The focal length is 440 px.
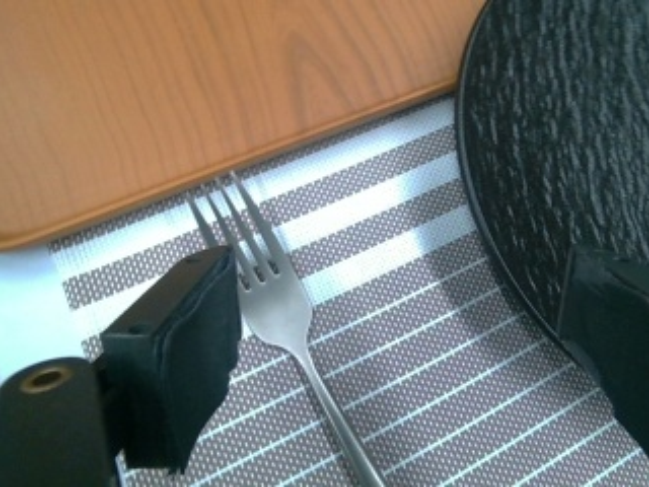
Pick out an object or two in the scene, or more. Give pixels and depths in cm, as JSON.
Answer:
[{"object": "dark textured plate", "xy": [639, 130], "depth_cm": 17.4}, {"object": "fork", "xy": [276, 305], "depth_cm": 16.2}]

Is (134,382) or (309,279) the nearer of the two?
(134,382)

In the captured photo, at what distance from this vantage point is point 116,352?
6.7 centimetres

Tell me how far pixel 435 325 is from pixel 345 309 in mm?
34

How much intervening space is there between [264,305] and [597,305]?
0.110 meters

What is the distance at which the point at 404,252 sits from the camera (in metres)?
0.170

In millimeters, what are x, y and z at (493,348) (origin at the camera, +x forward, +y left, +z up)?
(163, -64, -40)

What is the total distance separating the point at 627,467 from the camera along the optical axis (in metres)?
0.154

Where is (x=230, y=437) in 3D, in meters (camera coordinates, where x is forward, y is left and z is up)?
(0.153, 0.032, -0.066)

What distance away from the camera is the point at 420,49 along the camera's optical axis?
191 mm

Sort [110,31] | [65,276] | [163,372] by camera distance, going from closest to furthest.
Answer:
[163,372] < [65,276] < [110,31]

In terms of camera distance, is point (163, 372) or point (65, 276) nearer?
point (163, 372)

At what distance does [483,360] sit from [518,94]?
0.337ft

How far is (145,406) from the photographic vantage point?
2.69 inches

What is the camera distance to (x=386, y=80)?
0.186 meters

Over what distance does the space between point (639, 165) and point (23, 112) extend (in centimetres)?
24.4

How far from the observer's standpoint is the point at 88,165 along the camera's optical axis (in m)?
0.171

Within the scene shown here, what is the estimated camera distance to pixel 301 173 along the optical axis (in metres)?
0.176
